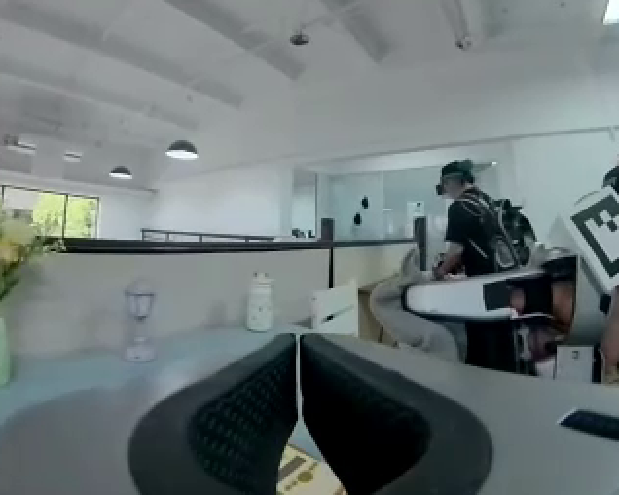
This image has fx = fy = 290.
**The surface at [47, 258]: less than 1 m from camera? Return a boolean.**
True

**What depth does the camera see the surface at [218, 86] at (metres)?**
About 4.58 m.

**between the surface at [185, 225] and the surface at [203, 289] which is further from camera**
The surface at [185, 225].

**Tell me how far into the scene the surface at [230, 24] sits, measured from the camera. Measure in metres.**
About 3.02 m.

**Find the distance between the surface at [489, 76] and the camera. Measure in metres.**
About 2.96 m.

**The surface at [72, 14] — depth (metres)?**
About 2.32 m.

